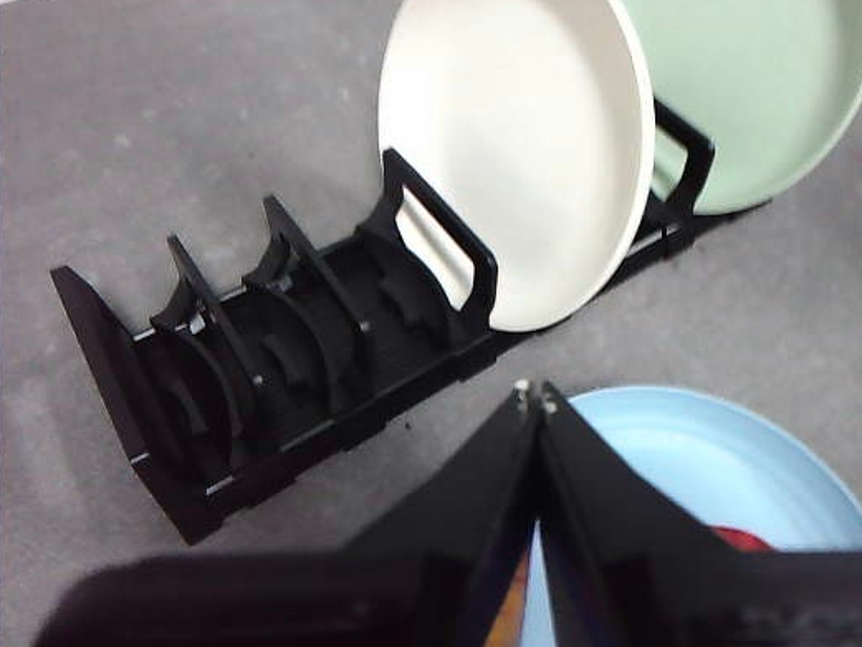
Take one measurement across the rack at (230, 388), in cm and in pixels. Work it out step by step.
Real size ≈ 17.6 cm
Edge pixels: (109, 412), (486, 248)
Size in the image = √((486 − 109)² + (412 − 248)²) = 411 px
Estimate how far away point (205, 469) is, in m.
0.347
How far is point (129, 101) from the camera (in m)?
0.552
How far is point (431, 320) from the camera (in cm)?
41.7
